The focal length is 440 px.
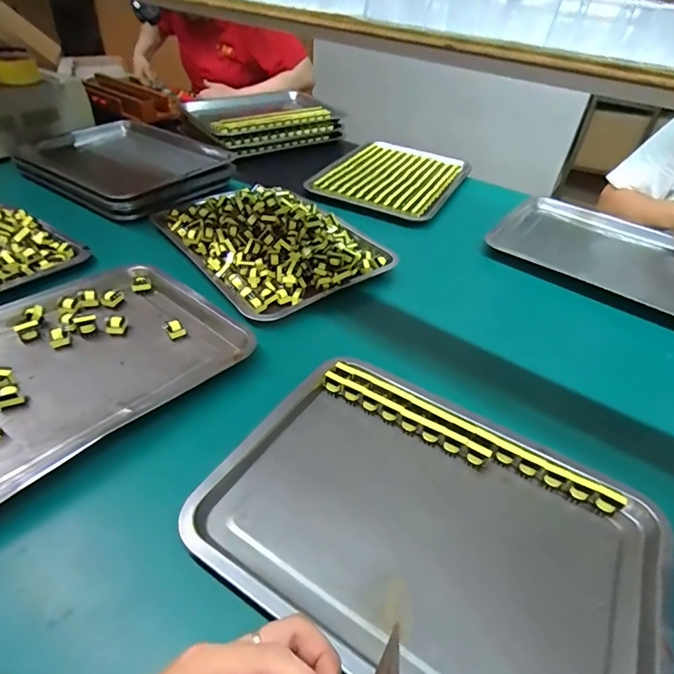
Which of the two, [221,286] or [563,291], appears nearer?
[221,286]

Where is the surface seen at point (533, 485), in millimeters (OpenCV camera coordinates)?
(202, 152, 450)

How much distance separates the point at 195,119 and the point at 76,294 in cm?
82.5

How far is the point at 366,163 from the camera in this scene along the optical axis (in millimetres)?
1038

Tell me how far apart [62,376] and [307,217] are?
41.1cm

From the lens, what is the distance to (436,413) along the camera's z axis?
0.481m

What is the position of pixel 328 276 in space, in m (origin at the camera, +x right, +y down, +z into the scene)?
(-0.013, -0.092, 0.661)

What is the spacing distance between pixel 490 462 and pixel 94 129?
107.8 cm

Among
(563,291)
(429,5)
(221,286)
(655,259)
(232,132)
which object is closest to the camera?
(429,5)

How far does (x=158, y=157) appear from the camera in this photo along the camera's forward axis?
119.3 cm

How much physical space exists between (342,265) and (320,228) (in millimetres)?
79

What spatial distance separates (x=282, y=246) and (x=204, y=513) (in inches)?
15.97

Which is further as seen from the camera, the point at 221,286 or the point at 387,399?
the point at 221,286

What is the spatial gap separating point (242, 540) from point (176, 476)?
134 millimetres

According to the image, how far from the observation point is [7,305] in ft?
1.790

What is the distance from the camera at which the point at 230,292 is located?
64.4 centimetres

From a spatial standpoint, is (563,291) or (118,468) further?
(563,291)

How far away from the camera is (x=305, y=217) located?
702mm

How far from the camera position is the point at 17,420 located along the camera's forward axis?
1.491 feet

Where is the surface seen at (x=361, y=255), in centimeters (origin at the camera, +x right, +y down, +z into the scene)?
(4.0, -13.3, 71.0)

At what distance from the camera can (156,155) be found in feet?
3.883

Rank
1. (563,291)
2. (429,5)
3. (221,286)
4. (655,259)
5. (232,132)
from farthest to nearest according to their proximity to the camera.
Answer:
(232,132) → (655,259) → (563,291) → (221,286) → (429,5)

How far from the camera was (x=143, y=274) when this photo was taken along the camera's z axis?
63.6 cm
